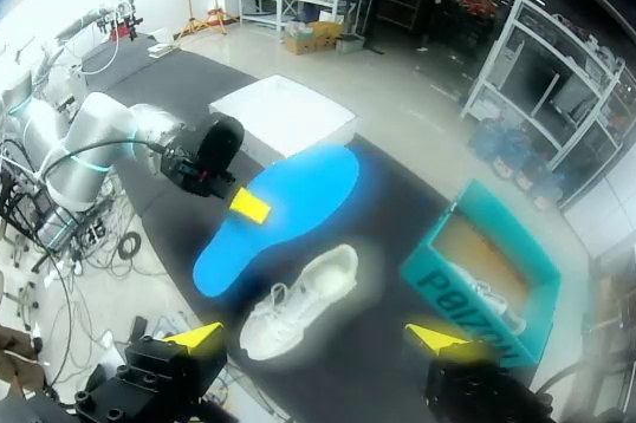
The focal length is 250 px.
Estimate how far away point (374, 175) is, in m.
0.70
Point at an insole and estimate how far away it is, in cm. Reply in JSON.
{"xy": [305, 187], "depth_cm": 25.5}
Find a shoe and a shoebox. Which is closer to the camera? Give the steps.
Shoe: at (279, 320), depth ≈ 42.0 cm
Shoebox: at (475, 235), depth ≈ 62.8 cm
Comparison: 42.0 < 62.8
Closer: shoe
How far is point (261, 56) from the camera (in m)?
2.59
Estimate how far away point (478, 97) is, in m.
2.01
